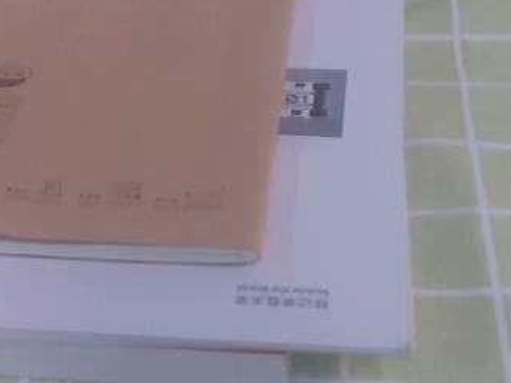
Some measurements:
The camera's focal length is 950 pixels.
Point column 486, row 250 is 0 centimetres above the work surface.
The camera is 22 centimetres above the work surface.
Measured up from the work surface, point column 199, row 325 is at 2 centimetres.
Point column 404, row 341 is 2 centimetres above the work surface.
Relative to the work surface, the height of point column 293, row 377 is 0 centimetres.
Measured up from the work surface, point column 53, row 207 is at 3 centimetres.
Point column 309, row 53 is 2 centimetres above the work surface.
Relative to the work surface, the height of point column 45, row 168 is 3 centimetres.
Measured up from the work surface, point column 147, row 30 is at 3 centimetres.
